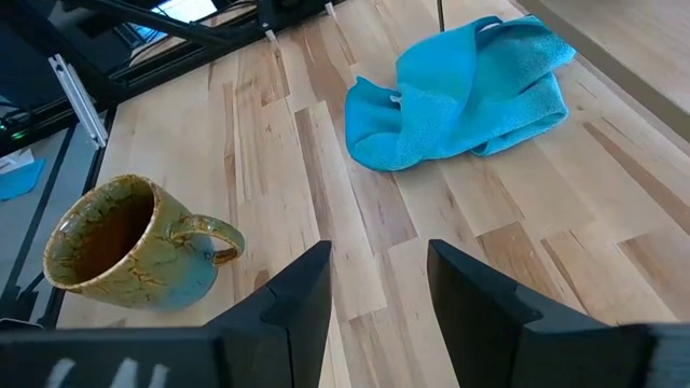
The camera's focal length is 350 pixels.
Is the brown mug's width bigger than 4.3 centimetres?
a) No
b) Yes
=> b
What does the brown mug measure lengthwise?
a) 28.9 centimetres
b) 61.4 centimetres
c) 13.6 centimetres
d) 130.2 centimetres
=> c
